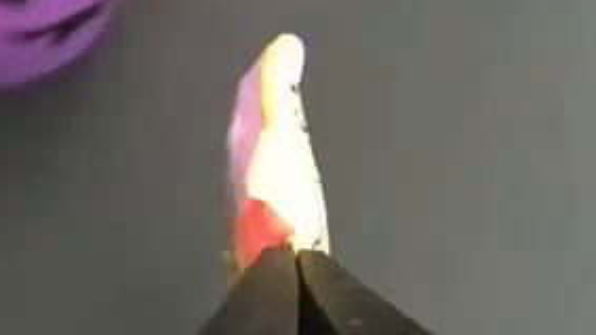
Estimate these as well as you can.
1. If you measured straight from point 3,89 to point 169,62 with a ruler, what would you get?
2.7 in
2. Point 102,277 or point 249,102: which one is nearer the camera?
Point 249,102
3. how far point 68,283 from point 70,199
1.2 in
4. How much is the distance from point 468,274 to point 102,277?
5.6 in
